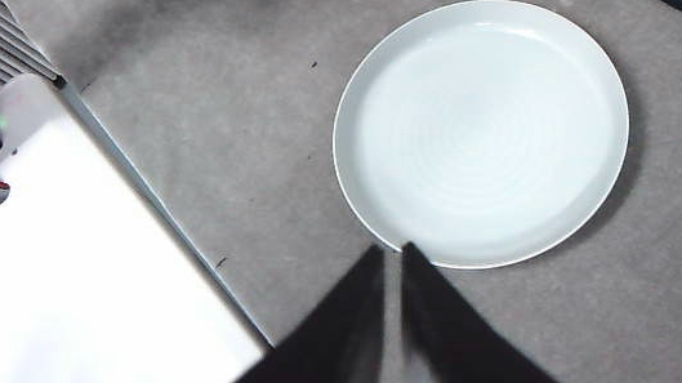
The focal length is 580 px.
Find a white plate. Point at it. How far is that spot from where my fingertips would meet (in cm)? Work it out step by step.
Where the fingertips would meet: pixel (395, 263), depth ≈ 12.3 cm
White plate: pixel (481, 121), depth ≈ 38.1 cm
Forward = object depth − fingertip depth = 38.1 − 12.3 = 25.8 cm
Right of the fingertips ≈ 5.9 cm
Down from the fingertips ≈ -3.1 cm
Distance = √(forward² + right² + down²) = √(25.8² + 5.9² + (-3.1)²) = 26.6 cm
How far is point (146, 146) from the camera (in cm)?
46.0
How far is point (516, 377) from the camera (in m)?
0.07
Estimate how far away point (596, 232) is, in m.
0.33
